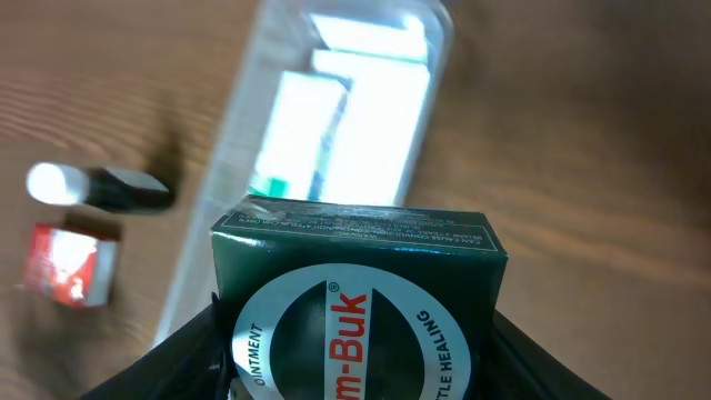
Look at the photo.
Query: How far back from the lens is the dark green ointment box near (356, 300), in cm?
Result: Estimated at 7.2 cm.
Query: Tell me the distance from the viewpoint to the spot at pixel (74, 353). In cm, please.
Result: 38.0 cm from the camera.
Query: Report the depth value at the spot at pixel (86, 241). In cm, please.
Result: Maybe 35.1 cm.
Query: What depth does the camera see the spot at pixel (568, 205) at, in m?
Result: It's 0.284 m away.
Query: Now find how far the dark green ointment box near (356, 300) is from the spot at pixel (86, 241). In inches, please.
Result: approx 15.1 in
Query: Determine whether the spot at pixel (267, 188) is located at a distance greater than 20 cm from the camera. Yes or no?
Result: yes
